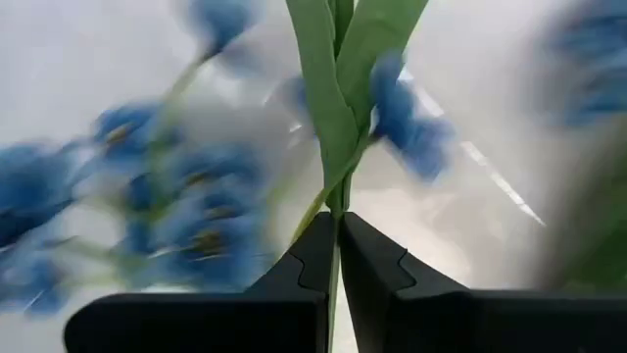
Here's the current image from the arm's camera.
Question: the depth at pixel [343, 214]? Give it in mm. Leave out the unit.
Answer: 102

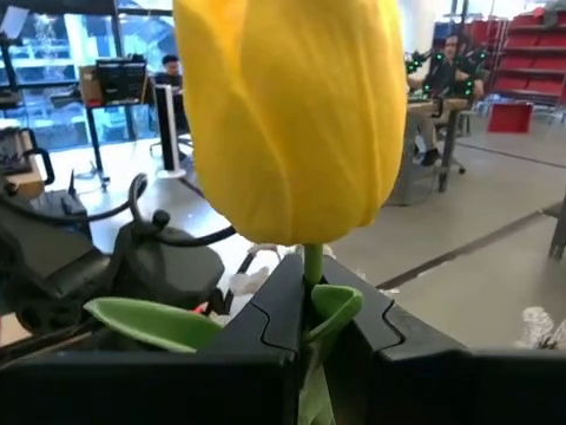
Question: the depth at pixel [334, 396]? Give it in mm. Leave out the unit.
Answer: 85

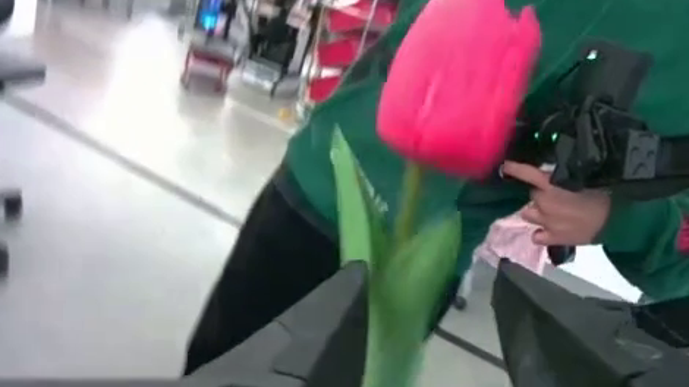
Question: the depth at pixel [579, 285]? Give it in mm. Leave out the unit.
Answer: 3105

